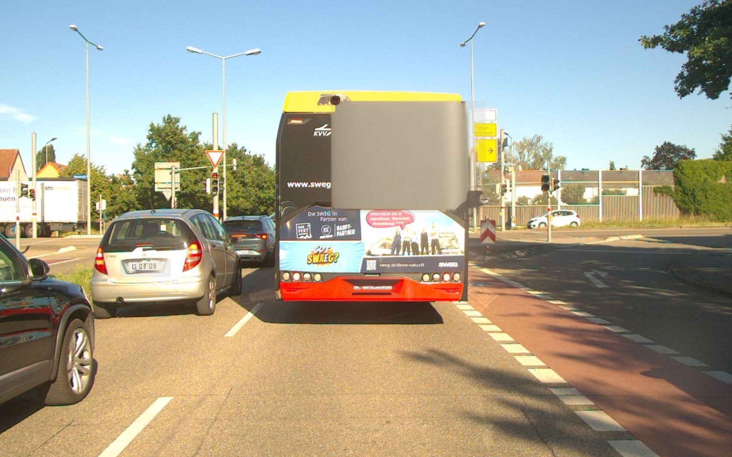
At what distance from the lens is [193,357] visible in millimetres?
7635

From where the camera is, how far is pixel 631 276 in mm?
17305

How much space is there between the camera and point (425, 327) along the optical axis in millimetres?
9490

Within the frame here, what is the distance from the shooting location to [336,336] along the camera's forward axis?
8710 millimetres

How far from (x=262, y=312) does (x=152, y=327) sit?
1696 millimetres

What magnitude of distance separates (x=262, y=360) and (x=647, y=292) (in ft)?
31.2

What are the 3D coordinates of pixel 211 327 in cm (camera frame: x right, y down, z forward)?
(-210, 128, 962)

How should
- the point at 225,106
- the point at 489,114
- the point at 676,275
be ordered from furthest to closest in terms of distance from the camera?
the point at 225,106 > the point at 489,114 > the point at 676,275

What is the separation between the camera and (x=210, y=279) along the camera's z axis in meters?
10.6

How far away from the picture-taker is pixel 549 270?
18860 mm

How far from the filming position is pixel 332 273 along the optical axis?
906cm

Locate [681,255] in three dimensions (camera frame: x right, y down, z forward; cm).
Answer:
(1087, 88, 2407)

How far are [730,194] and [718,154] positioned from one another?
789cm

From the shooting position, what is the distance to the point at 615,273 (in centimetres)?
1794

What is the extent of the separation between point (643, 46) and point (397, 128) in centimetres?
802

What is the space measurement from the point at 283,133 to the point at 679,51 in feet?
32.1

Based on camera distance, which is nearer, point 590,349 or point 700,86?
point 590,349

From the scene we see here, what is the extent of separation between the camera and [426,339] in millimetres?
8576

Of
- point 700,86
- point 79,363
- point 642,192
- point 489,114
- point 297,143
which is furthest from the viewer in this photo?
point 642,192

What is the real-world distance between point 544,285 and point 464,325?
5974 millimetres

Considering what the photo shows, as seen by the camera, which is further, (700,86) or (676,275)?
(676,275)

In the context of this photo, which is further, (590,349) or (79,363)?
(590,349)

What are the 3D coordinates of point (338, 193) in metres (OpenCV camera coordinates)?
(-0.35, -0.44, 9.04)
